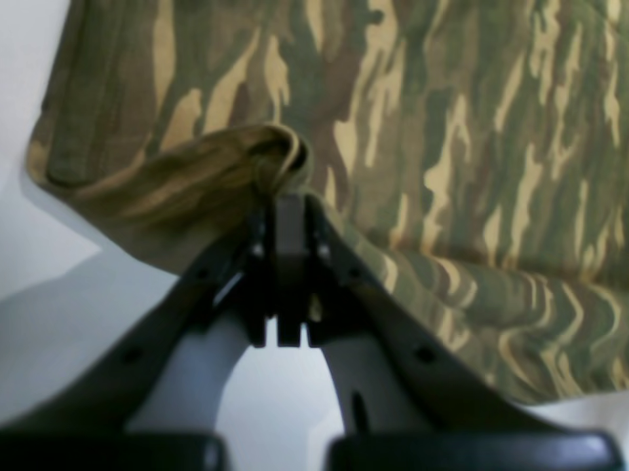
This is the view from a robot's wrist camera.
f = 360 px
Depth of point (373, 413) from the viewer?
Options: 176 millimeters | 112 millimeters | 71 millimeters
71 millimeters
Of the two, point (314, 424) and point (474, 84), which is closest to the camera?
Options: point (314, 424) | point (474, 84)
point (314, 424)
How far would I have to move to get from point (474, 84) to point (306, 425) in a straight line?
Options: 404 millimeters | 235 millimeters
235 millimeters
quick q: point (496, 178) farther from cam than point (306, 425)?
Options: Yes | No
Yes
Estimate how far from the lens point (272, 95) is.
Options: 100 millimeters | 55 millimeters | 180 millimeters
180 millimeters
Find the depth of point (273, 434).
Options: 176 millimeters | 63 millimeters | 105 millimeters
176 millimeters
